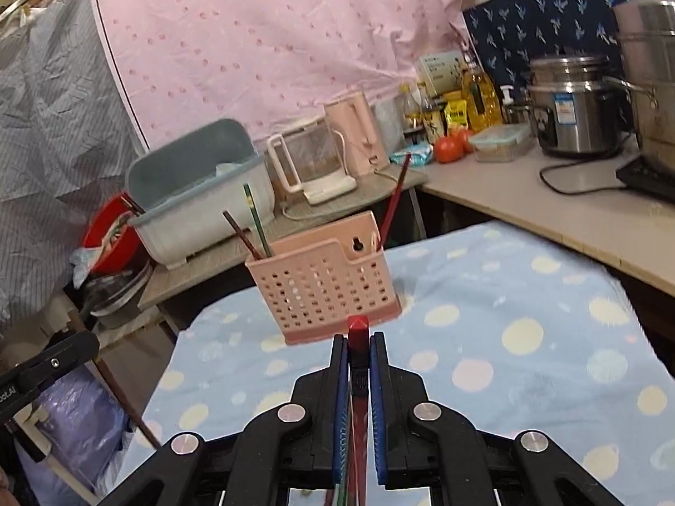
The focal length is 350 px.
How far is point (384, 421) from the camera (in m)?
0.075
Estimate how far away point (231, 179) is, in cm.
79.3
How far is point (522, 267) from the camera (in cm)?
49.6
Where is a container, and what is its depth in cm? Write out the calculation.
Location: (328, 274)
Endpoints: (265, 300), (386, 263)
Apparent size = √((386 - 265)² + (300 - 263)²) = 127 px
True size ≈ 18.0 cm
Distance = focal length × true size / apparent size = 350 × 18.0 / 127 = 49.6 cm
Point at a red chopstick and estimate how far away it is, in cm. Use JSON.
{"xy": [396, 194], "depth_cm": 42.4}
